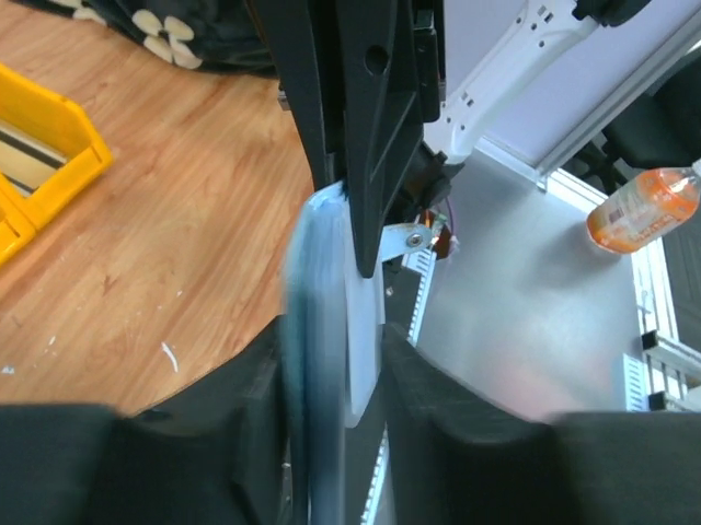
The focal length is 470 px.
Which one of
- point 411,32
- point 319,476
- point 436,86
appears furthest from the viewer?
point 436,86

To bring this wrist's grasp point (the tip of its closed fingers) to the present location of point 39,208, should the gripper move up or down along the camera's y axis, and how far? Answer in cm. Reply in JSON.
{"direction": "up", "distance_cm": 7.3}

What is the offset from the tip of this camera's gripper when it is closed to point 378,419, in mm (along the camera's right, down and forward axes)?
(35, 152, 366)

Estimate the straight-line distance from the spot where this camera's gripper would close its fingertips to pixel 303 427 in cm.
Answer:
3.7

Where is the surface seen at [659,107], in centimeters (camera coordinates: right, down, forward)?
(151.9, -76.2, 234.9)

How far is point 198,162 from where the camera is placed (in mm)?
600

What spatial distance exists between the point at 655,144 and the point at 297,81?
2425mm

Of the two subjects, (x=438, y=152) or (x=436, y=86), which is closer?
(x=436, y=86)

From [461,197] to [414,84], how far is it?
23.73 inches

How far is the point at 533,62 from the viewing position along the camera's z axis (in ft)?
1.563

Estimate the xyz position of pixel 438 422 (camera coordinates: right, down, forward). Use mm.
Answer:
(13, 25, 72)

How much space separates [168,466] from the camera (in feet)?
0.155

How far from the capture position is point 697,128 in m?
2.085

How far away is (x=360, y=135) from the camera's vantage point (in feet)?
0.555

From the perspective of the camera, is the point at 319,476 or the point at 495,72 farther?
the point at 495,72

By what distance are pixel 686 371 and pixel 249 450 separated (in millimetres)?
882

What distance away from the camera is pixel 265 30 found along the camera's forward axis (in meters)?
0.160

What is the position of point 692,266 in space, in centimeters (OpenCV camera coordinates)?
(186.2, 2.1, 259.8)

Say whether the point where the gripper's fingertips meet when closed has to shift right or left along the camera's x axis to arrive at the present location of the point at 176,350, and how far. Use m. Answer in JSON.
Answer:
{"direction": "left", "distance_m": 0.170}

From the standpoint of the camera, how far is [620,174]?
235.3 centimetres

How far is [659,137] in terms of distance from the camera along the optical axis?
2.175 meters

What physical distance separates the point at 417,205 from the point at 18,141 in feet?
1.545

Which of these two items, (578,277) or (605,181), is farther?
(605,181)

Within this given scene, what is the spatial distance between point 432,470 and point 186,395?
1.81 inches

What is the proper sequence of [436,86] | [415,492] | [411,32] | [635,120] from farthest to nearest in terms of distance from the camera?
[635,120]
[436,86]
[411,32]
[415,492]

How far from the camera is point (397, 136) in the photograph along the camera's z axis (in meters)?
0.210

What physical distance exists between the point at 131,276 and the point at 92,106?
0.808 feet
